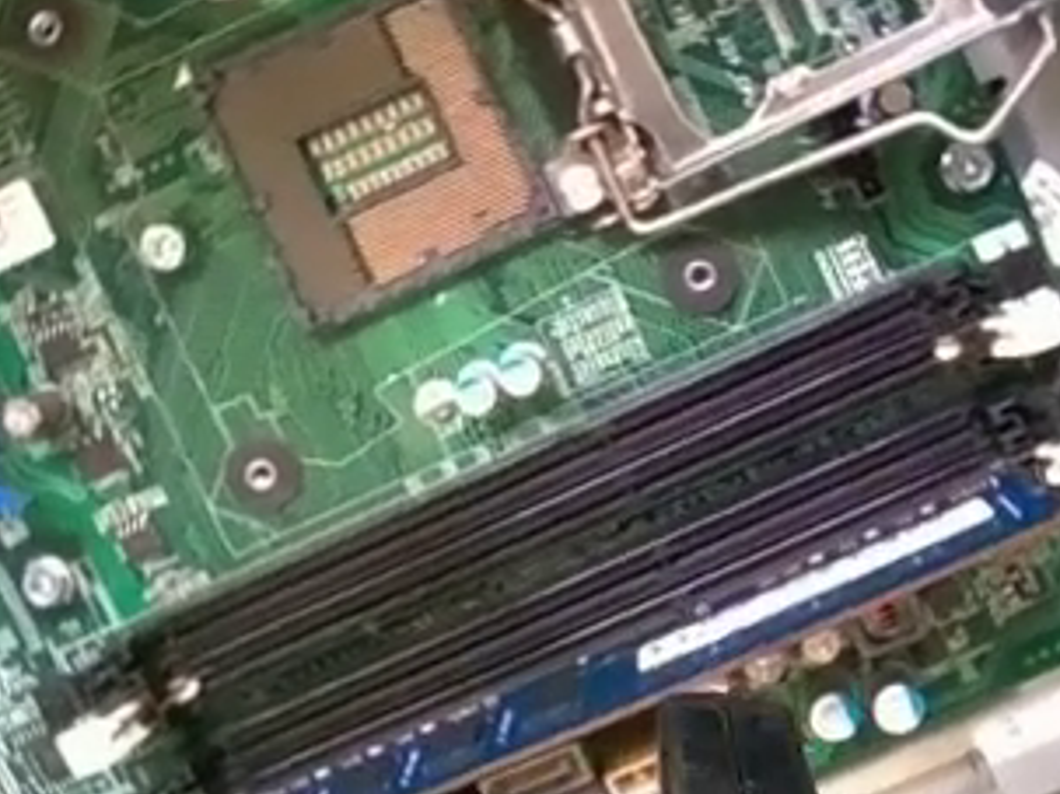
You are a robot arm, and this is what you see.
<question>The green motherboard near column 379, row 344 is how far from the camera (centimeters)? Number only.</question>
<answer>21.2</answer>
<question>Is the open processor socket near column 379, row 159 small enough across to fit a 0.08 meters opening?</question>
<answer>Yes</answer>
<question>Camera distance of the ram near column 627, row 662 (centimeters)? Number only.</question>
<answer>19.7</answer>
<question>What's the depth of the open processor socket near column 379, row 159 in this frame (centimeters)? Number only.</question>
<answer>20.8</answer>
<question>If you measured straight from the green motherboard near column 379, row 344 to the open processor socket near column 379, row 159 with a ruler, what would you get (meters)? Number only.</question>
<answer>0.028</answer>
